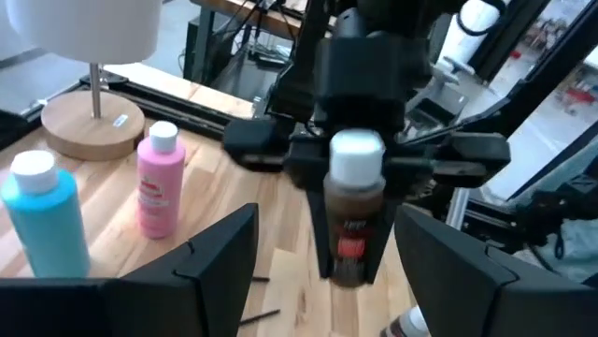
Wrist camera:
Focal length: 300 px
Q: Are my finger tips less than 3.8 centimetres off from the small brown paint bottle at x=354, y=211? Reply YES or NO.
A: NO.
